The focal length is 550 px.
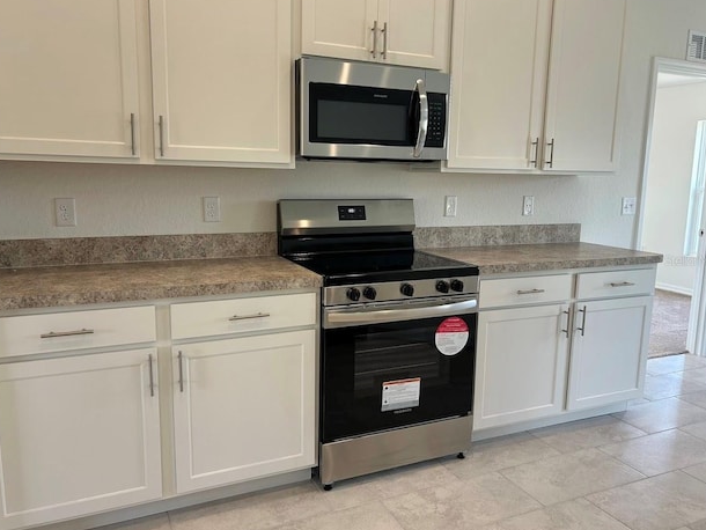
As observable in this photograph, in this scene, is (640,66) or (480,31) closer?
(480,31)

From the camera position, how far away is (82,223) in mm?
2379

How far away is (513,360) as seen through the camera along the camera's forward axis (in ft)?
8.95

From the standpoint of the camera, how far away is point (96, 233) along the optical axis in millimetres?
2401

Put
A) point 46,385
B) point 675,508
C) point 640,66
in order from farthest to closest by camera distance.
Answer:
point 640,66 → point 675,508 → point 46,385

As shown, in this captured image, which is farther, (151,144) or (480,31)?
(480,31)

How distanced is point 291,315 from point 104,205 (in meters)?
0.98

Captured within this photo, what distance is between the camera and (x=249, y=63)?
2243 millimetres

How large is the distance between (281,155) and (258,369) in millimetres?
904

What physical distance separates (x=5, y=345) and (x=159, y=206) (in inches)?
36.0

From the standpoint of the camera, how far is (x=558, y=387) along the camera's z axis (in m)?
2.88

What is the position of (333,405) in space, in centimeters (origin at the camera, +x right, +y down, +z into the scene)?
(-8, 59, 232)

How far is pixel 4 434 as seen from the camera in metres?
1.85

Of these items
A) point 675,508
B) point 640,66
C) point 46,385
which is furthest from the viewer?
point 640,66

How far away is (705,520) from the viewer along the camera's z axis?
223cm

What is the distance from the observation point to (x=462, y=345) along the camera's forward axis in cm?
253

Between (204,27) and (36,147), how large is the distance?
2.54ft

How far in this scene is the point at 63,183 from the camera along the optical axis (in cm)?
233

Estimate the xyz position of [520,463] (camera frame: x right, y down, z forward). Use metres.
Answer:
(0.80, 0.95, 2.65)

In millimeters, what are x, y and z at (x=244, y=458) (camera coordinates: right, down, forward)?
(-436, 781, 2220)

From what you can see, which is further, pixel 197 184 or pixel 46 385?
pixel 197 184

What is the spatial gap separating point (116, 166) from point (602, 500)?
8.35 ft

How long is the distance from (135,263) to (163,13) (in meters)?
1.04
